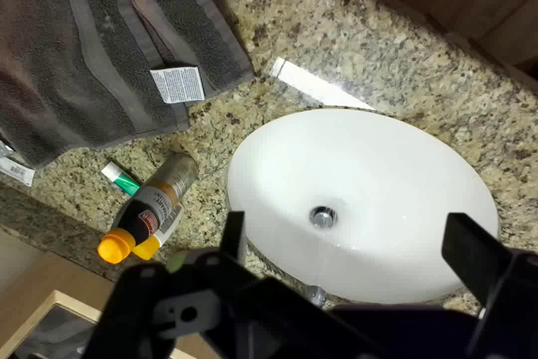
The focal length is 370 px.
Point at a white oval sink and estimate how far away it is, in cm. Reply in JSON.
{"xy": [384, 165], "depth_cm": 50.4}
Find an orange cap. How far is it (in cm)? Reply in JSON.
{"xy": [115, 247], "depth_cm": 40.3}
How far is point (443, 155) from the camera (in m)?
0.467
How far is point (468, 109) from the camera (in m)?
0.430
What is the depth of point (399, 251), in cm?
57.6
